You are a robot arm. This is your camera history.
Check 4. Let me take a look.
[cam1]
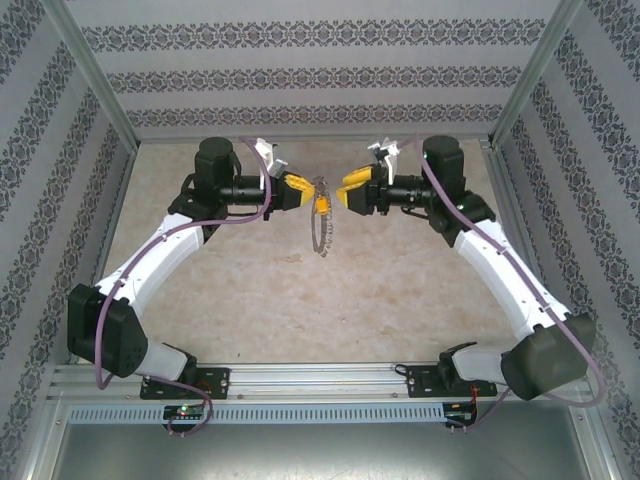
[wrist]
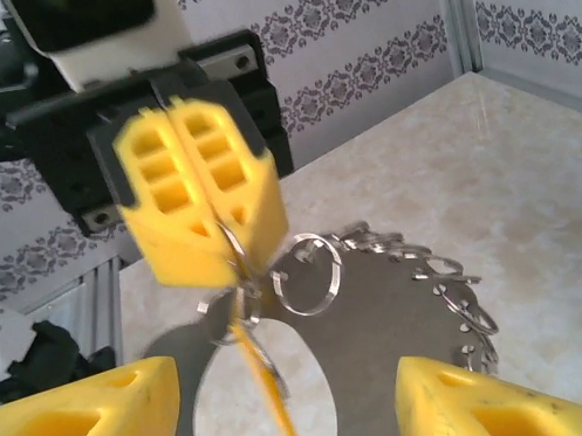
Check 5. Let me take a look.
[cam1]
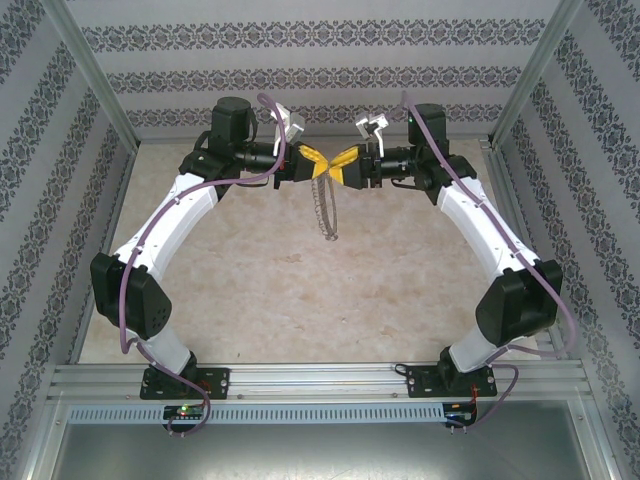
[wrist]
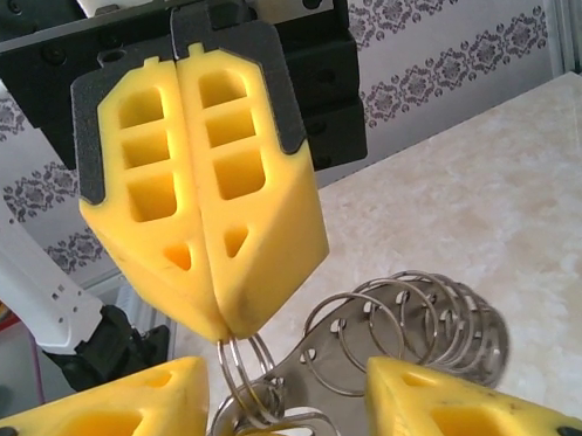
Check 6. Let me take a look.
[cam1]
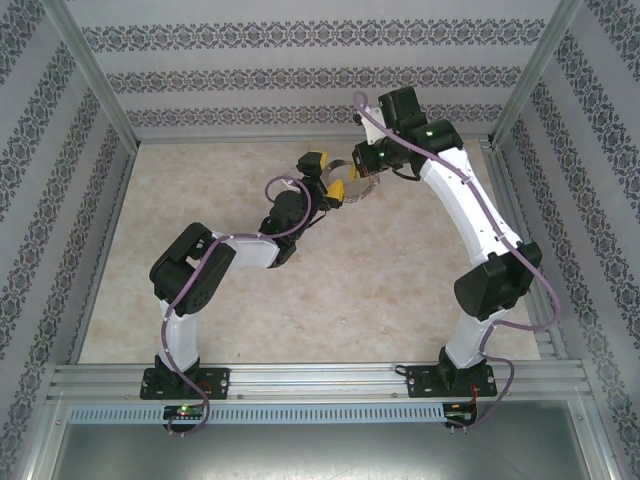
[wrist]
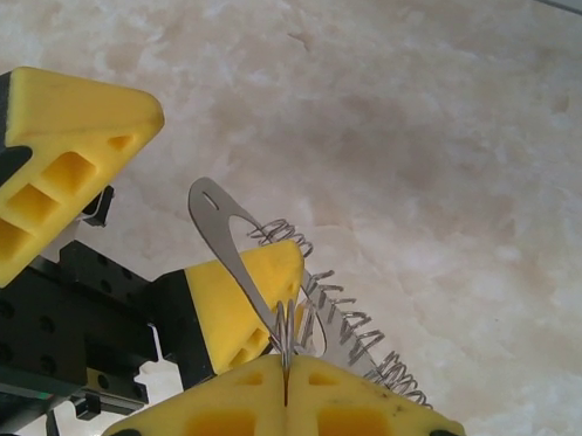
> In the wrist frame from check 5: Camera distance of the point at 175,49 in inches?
about 4.4 in
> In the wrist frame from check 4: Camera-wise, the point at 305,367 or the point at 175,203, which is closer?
the point at 175,203
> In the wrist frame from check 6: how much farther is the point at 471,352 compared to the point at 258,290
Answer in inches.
about 5.6 in
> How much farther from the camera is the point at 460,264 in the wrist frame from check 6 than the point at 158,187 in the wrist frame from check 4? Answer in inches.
8.6 in
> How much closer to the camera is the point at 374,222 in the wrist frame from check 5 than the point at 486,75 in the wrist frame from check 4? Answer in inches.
5.8 in
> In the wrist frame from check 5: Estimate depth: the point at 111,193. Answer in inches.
about 3.8 in
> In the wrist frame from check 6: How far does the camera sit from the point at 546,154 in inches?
about 14.4 in
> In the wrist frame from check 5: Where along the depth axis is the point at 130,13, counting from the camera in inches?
about 4.8 in
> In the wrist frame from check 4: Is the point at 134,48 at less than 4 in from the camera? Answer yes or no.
no
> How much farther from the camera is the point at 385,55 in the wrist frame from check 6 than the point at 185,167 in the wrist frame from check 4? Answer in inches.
10.3 in
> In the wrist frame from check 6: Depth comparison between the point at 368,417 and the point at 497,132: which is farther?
the point at 497,132
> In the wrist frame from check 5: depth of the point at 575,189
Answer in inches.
about 21.5 in
